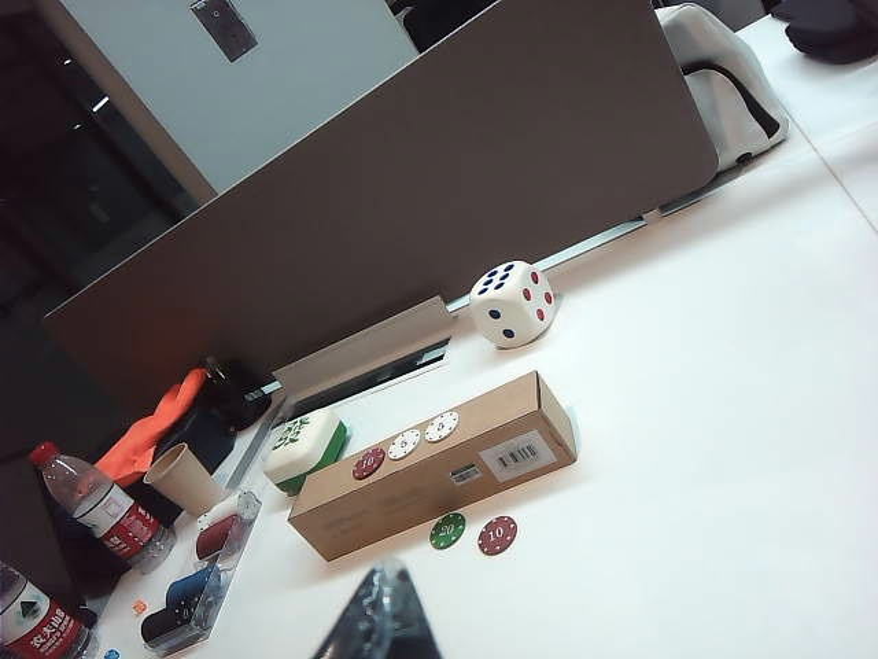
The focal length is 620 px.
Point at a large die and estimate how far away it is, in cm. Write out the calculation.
Location: (513, 305)
Endpoints: (474, 323), (549, 286)
Size in pixels = √((549 − 474)² + (323 − 286)²) = 84 px
True size ≈ 10.6 cm
Depth = focal length × true size / size in pixels = 620 × 10.6 / 84 = 78.2 cm
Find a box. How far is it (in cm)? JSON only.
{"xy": [511, 438], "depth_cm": 55.6}
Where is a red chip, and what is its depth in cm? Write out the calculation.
Location: (498, 534)
Endpoints: (482, 551), (512, 521)
Size in pixels = √((512 − 482)² + (551 − 521)²) = 42 px
True size ≈ 3.6 cm
Depth = focal length × true size / size in pixels = 620 × 3.6 / 42 = 53.1 cm
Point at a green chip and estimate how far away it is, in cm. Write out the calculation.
Location: (446, 532)
Endpoints: (432, 545), (462, 515)
Size in pixels = √((462 − 432)² + (545 − 515)²) = 42 px
True size ≈ 3.9 cm
Depth = focal length × true size / size in pixels = 620 × 3.9 / 42 = 57.6 cm
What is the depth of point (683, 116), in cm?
75.5
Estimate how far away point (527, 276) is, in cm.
76.6
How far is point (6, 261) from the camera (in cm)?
295.5
